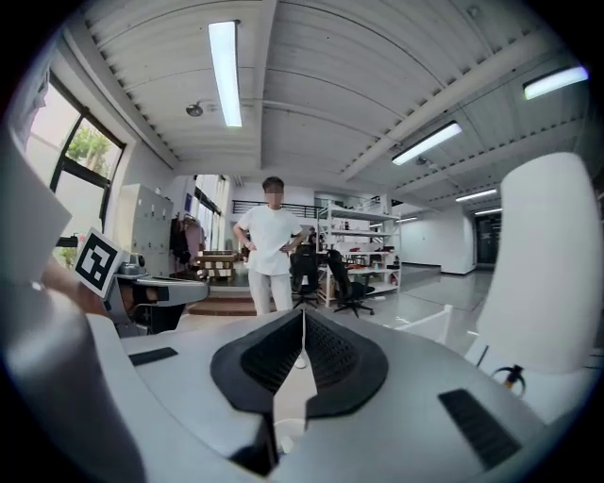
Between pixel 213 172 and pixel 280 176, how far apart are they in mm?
1453

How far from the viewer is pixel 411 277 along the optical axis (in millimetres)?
4410

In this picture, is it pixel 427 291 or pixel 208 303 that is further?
pixel 427 291

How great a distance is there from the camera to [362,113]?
4.841 feet

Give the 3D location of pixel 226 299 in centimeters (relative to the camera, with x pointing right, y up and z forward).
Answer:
(-140.2, -104.8, 221.3)

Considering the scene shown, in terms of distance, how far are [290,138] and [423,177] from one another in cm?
334.4

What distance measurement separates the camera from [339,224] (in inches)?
106.03

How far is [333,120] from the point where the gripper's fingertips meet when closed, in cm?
238.4

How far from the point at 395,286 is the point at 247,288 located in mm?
3393

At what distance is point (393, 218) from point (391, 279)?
1.60 m

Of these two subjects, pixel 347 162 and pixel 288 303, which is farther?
pixel 347 162

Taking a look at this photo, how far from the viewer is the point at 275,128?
72.20 inches

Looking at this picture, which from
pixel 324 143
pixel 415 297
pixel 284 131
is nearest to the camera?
pixel 284 131

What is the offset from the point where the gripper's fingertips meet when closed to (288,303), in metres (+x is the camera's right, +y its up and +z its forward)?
(-0.146, -0.507, 1.088)

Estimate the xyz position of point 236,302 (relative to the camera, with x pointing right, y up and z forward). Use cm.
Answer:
(-121.3, -109.2, 223.8)

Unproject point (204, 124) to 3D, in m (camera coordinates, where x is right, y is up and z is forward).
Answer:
(-1.515, 1.739, 1.503)

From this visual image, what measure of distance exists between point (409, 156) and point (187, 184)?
4.83m

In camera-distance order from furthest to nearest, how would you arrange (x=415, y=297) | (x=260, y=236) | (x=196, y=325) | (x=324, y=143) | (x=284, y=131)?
1. (x=415, y=297)
2. (x=324, y=143)
3. (x=284, y=131)
4. (x=196, y=325)
5. (x=260, y=236)

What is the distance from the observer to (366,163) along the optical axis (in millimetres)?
2419

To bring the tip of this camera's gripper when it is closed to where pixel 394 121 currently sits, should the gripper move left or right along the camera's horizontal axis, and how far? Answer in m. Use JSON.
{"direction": "right", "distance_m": 1.275}

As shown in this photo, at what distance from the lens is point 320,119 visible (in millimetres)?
1654

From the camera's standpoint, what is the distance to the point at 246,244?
4.042 ft

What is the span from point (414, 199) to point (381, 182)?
1.70 metres

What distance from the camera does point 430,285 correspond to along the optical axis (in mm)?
3246

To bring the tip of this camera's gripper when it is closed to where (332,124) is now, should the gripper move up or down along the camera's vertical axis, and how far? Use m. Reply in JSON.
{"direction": "up", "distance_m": 1.759}

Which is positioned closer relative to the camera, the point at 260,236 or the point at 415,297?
the point at 260,236

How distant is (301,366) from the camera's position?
3.400 feet
